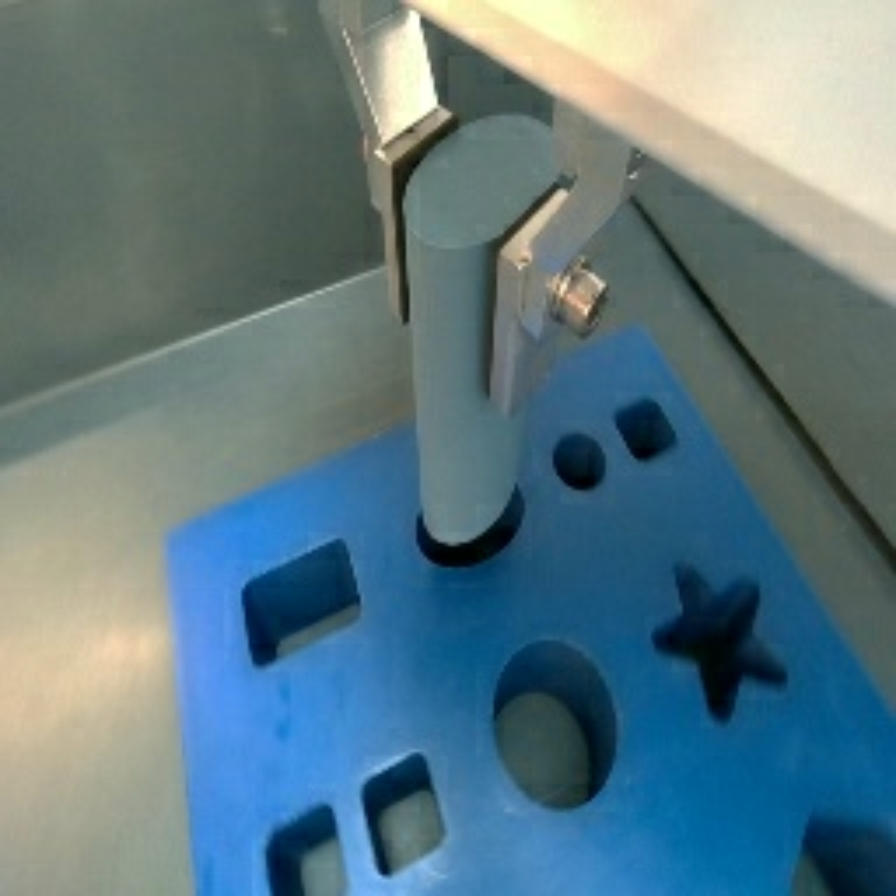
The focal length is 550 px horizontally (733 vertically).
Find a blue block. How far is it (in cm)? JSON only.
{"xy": [299, 750], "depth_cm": 18.5}
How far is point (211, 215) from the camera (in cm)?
31.3
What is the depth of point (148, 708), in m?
0.241
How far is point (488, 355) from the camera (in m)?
0.137
